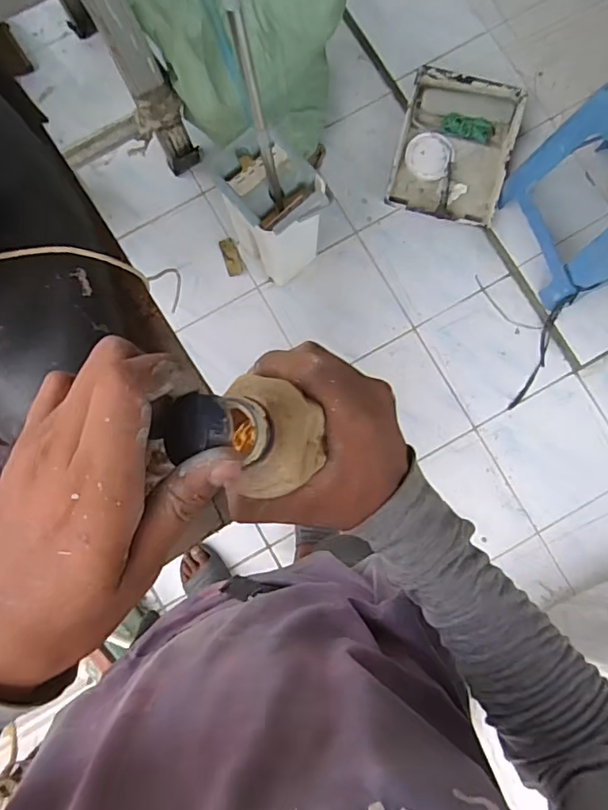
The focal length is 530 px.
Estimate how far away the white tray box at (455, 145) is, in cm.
139.2
